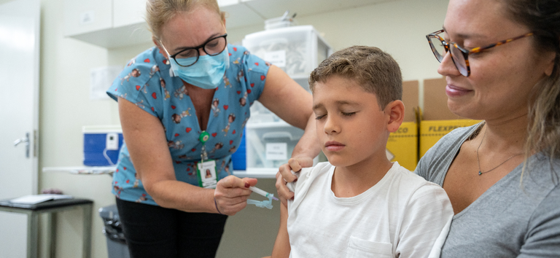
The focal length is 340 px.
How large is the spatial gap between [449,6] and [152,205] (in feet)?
3.59

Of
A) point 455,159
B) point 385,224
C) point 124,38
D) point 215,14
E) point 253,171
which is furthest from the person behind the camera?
point 124,38

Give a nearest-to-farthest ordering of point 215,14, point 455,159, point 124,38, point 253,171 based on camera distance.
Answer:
point 455,159 < point 215,14 < point 253,171 < point 124,38

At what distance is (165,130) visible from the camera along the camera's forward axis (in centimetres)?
113

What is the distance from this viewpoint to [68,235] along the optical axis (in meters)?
3.08

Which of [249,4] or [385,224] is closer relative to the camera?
[385,224]

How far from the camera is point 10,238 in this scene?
295 centimetres

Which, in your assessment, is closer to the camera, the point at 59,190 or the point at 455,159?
the point at 455,159

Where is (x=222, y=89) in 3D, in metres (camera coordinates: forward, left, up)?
(1.18, 0.20, 0.14)

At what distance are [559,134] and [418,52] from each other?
1.61m

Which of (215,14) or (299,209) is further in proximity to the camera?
(215,14)

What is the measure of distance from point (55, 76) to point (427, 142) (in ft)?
10.7

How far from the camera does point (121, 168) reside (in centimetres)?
129

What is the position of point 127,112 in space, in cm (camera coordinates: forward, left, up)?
(106, 48, 5)

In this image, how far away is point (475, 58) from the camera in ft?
1.95

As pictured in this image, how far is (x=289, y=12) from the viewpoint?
2.16 metres

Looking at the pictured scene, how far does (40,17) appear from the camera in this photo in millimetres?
3209

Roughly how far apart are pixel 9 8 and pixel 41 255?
230 cm

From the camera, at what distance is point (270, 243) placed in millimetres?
2326

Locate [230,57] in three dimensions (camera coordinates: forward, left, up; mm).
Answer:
(1228, 178, 257)

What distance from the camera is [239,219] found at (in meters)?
2.39

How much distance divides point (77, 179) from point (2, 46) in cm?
144

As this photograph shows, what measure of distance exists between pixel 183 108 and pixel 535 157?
3.13ft
